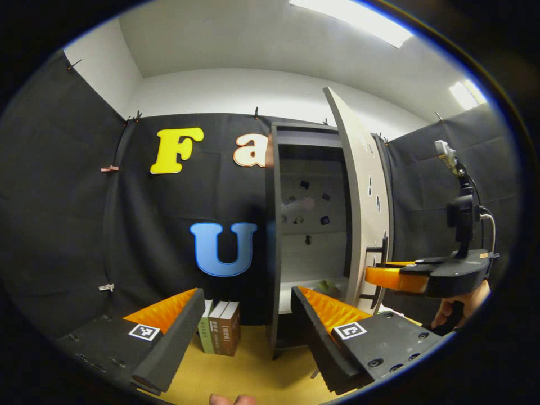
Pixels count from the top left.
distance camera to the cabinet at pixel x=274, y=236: 19.5 inches
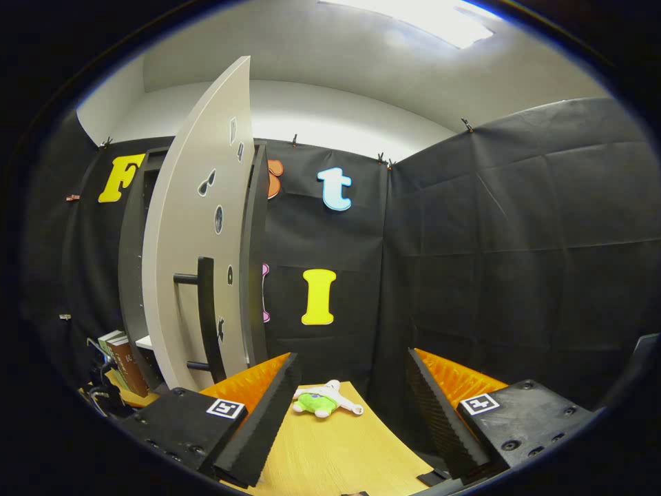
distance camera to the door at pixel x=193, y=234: 8.4 inches
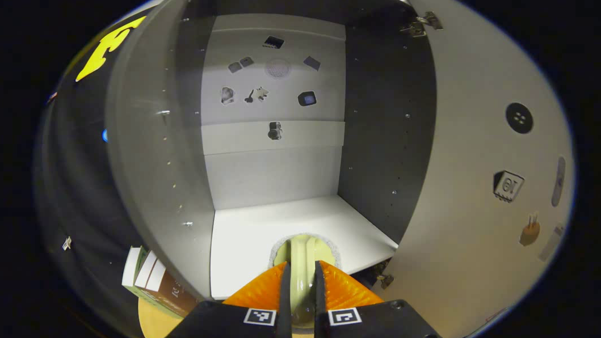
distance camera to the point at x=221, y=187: 16.2 inches
